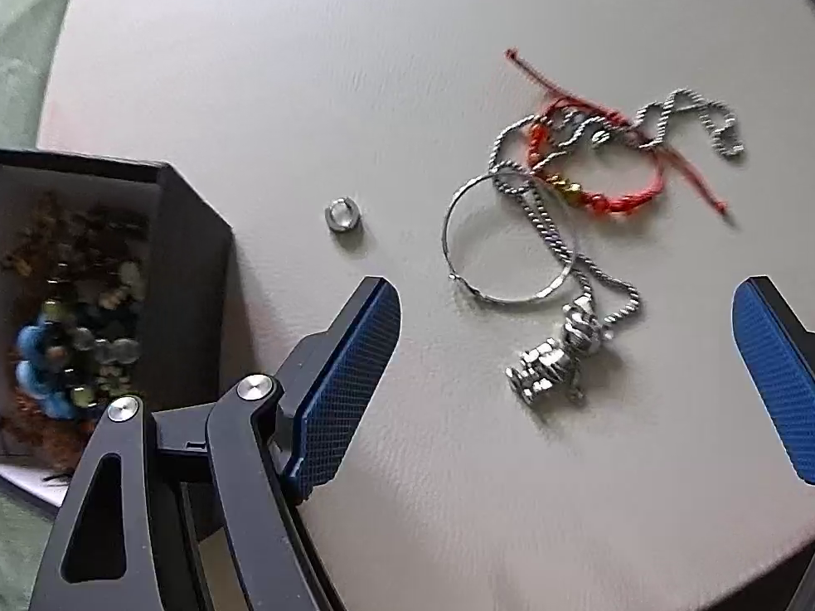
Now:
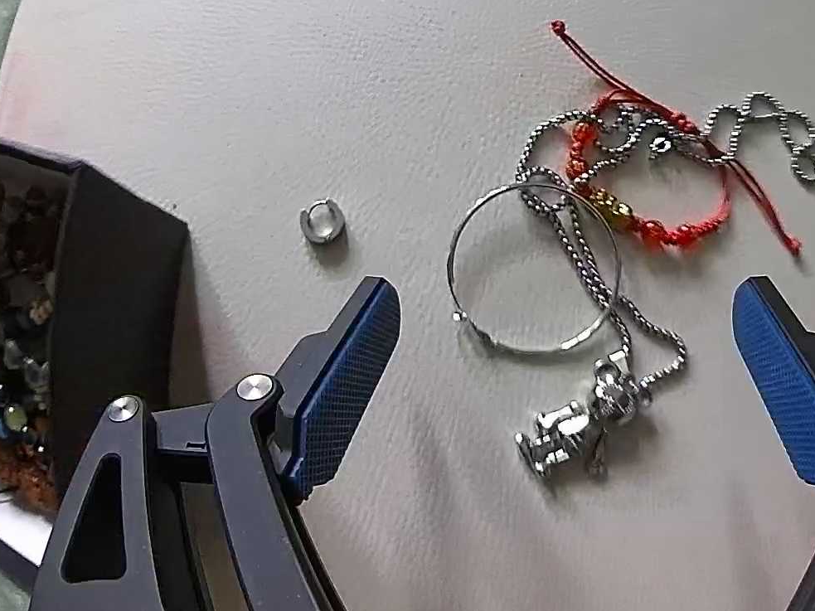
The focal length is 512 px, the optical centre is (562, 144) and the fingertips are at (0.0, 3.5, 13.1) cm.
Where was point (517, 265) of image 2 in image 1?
[495, 235]
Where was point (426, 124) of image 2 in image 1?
[416, 135]
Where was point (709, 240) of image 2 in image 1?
[647, 207]
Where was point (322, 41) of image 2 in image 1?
[322, 78]
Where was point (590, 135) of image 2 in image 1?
[544, 134]
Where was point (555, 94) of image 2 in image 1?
[516, 105]
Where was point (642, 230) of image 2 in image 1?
[591, 203]
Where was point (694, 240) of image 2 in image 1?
[633, 207]
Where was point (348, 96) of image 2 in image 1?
[349, 119]
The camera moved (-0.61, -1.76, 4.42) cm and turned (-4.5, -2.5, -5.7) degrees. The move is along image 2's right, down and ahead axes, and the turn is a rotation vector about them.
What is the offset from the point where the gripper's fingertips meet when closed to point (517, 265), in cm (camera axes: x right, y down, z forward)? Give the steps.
Match in image 1: (495, 235)
Lens distortion: small
Corrected for the turn = (495, 235) rotated by (4.5, 2.5, 5.7) degrees = (512, 188)
Disparity in y = 188 - 265 = -77 px
Pixels from centre = 188 - 144 = 44 px
Depth = (focal length * move down - pixels from centre * move ahead) / disparity = (512 * (-1.76) - 44 * 4.42) / (-77) = (-901.12 - 194.48) / (-77) = -1095.6 / (-77) = 14.2 cm
Right of the camera = (x - centre x) * depth / focal length = (517 - 562) * 14.2 / 512 = -1.2 cm
Down from the camera = (y - centre y) * depth / focal length = (265 - 144) * 14.2 / 512 = 3.4 cm
From the fingertips = (right, down, depth) - fingertips = (-1.2, 3.4, 14.2) - (0.0, 3.5, 13.1) = (-1.2, -0.1, 1.1) cm
Would the fingertips close on that exact spot? maybe
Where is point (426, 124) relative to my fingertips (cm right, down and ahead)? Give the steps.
Match in image 1: (416, 135)
Lens distortion: small
Corrected for the turn = (416, 135) rotated by (4.5, 2.5, 5.7) degrees = (443, 82)
Disparity in y = 82 - 124 = -42 px
Pixels from centre = 82 - 144 = -62 px
Depth = (focal length * move down - pixels from centre * move ahead) / disparity = (512 * (-1.76) - (-62) * 4.42) / (-42) = (-901.12 - (-274.04)) / (-42) = -627.08 / (-42) = 14.9 cm
Right of the camera = (x - centre x) * depth / focal length = (426 - 562) * 14.9 / 512 = -4.0 cm
Down from the camera = (y - centre y) * depth / focal length = (124 - 144) * 14.9 / 512 = -0.6 cm
From the fingertips = (right, down, depth) - fingertips = (-4.0, -0.6, 14.9) - (0.0, 3.5, 13.1) = (-4.0, -4.1, 1.8) cm
Would the fingertips close on that exact spot? no
